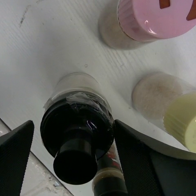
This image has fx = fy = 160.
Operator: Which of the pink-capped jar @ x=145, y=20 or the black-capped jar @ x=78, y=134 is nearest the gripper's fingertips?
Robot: The black-capped jar.
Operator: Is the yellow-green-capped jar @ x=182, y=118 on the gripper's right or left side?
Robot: Right.
